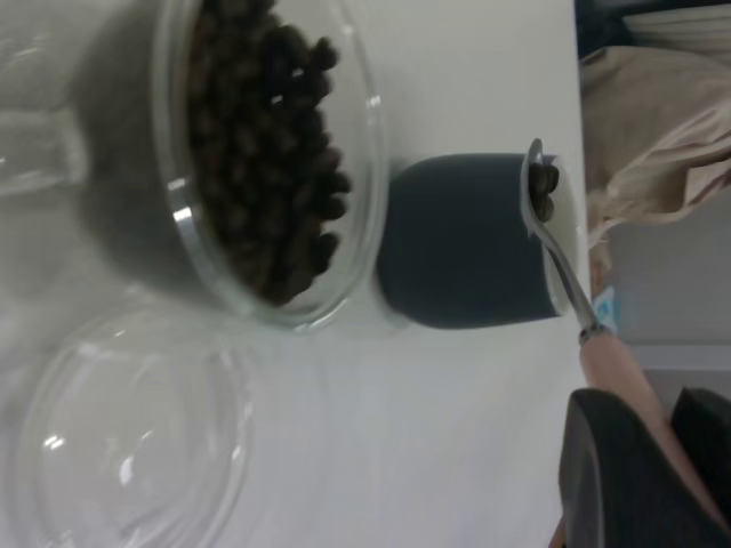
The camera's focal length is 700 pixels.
Along the optical axis, the grey cup at 463,246 is offset behind the spot at pixel 575,408 by 8 inches.
The spot at pixel 681,356 is at a depth of 61 inches.
Between the spot at pixel 631,331 and the spot at pixel 392,332, the object deeper in the scene is the spot at pixel 631,331.
Between the spot at pixel 224,171 and the spot at pixel 15,531, the one more in the foreground is the spot at pixel 224,171.
Seen from the camera, the spot at pixel 283,127 lies at a depth of 7 inches.
The real-world distance between the spot at pixel 15,531 and the grey cup at 463,246 is approximately 8 inches.
